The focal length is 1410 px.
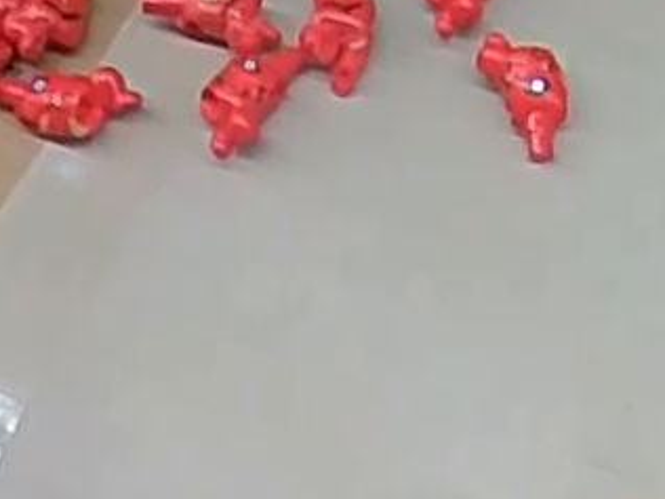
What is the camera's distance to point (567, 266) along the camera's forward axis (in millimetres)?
351

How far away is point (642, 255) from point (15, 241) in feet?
0.533

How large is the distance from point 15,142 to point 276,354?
98 millimetres

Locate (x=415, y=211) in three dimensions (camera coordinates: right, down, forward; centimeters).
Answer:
(2.2, -1.0, 36.8)

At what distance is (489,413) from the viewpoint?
1.088ft

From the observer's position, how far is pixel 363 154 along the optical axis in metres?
0.380

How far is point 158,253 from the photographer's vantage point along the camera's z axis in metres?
0.373

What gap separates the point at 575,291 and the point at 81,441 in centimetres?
12.7

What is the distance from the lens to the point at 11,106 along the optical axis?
39.0cm

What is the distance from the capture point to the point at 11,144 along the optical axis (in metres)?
0.393

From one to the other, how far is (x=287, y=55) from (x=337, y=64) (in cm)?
1.4

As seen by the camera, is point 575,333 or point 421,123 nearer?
point 575,333

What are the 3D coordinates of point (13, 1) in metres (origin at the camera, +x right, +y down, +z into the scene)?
(-0.086, -0.067, 0.400)

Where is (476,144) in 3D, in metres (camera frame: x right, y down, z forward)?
(0.038, -0.028, 0.376)

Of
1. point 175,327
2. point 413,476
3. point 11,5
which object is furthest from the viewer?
point 11,5

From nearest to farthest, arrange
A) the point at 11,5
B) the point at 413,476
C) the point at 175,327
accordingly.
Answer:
the point at 413,476 < the point at 175,327 < the point at 11,5

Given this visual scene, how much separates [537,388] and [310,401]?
0.182 feet

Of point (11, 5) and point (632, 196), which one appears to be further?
point (11, 5)

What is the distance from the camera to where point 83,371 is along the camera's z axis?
14.09 inches

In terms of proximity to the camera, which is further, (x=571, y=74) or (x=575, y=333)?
(x=571, y=74)

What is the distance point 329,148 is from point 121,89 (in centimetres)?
5.8

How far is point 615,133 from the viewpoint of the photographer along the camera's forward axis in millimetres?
370

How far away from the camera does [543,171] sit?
1.207ft
